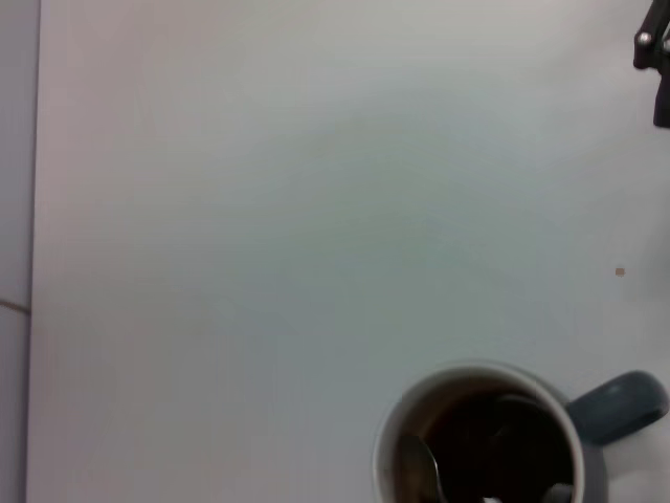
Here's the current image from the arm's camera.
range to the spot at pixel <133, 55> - 20.5 inches
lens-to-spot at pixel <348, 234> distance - 15.4 inches
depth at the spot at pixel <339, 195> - 15.9 inches
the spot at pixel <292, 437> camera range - 14.2 inches
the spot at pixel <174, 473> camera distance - 15.1 inches
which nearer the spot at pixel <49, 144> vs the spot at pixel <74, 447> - the spot at pixel <74, 447>
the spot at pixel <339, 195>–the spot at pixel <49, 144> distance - 10.5 inches
